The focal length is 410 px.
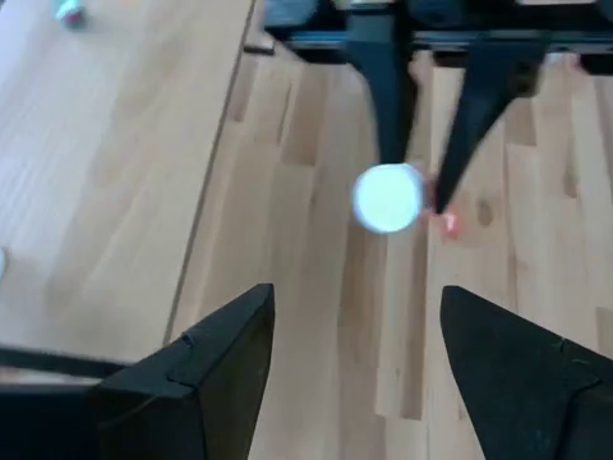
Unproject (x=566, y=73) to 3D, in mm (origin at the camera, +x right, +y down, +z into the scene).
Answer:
(350, -211, 535)

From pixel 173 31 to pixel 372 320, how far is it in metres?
0.31

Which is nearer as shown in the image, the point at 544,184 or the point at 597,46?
the point at 597,46

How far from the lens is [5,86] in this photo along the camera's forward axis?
12.47 inches

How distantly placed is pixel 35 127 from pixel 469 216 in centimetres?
40.9

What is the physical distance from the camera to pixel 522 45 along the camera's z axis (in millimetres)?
177

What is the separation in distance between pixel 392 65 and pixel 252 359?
15.3 cm

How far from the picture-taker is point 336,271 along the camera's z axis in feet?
1.40

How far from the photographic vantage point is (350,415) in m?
0.38

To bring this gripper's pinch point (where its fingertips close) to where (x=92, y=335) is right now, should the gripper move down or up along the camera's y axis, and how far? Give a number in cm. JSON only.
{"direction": "down", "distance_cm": 4.4}

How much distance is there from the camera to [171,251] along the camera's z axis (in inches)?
10.84

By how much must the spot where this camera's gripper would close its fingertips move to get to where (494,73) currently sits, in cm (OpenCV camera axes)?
(7.0, -9.2, 7.6)

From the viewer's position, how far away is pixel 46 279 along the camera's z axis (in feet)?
0.87

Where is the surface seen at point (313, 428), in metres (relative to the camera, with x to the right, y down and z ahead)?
(0.007, 0.180, 0.371)

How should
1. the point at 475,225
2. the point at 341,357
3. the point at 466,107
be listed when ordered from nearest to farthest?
1. the point at 466,107
2. the point at 341,357
3. the point at 475,225

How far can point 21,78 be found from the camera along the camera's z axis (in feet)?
1.05

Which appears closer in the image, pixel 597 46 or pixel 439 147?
pixel 597 46

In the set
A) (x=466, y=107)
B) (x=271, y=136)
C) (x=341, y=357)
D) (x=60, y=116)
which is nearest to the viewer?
(x=466, y=107)

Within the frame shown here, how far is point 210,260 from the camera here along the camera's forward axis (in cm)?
42.6

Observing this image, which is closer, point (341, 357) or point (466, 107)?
point (466, 107)

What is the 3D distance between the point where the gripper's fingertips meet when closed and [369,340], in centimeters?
30.9

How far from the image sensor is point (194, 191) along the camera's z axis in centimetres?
29.1

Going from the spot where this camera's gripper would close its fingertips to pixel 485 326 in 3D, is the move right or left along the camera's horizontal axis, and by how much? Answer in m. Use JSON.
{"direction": "right", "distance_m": 0.020}

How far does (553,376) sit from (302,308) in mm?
355

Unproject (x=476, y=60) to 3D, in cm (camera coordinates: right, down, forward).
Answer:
(7.9, -7.8, 18.6)

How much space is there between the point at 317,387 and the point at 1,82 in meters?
0.36
